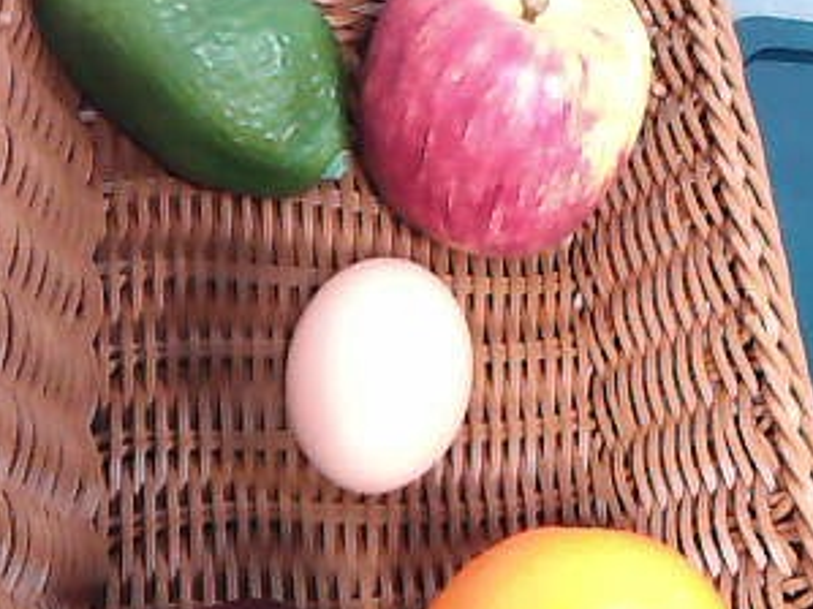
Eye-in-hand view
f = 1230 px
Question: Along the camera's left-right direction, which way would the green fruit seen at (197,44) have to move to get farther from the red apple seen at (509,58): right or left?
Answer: left

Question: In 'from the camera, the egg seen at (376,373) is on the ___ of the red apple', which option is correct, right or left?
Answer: left

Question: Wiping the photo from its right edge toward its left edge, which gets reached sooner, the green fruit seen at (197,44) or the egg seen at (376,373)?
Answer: the egg

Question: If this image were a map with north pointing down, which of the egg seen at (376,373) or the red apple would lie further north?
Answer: the egg

